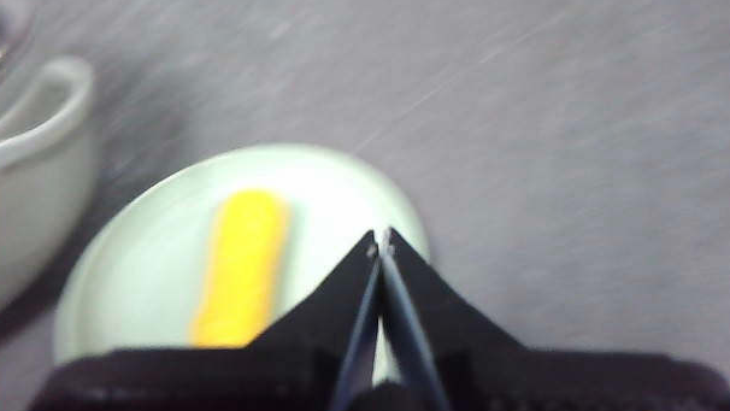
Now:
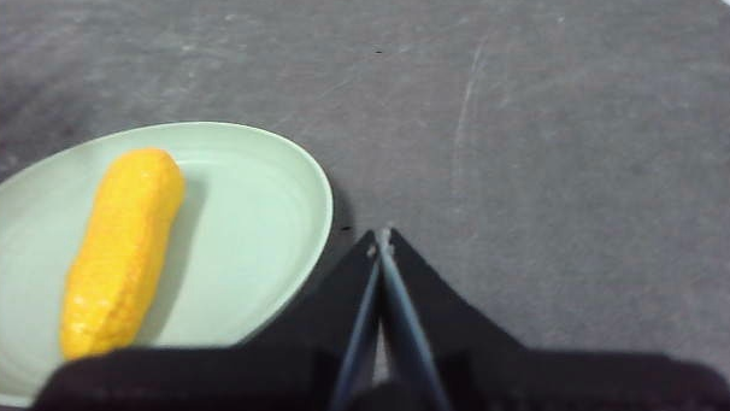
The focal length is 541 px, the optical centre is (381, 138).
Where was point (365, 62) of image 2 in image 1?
[452, 69]
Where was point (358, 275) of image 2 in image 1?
on the gripper
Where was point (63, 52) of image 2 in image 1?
[161, 22]
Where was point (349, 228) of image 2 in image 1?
hidden
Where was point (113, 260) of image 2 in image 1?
[238, 316]
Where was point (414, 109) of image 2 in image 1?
[499, 139]
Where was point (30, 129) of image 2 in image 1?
[141, 119]
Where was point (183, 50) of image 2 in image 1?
[275, 31]
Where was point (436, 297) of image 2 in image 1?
on the gripper
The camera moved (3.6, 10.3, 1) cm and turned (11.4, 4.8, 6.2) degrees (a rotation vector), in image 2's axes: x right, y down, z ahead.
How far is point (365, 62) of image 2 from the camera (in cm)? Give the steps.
Match in image 1: (452, 69)
Lens distortion: small
Without the rotation = (452, 69) rotated by (-11.4, -4.8, -6.2) degrees = (404, 172)
Shift in y = 172 − 62 = 110 px
Pixels from centre = 172 − 138 = 34 px
Depth = (focal length × move down − pixels from centre × move ahead) ÷ shift = (541 × 10.3 − 34 × 1) ÷ 110 = (5572.3 − 34) ÷ 110 = 5538.3 ÷ 110 = 50.3 cm
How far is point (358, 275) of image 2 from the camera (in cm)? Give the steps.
Match in image 1: it moves with the camera, so can't triangulate
Depth ≈ 10.3 cm
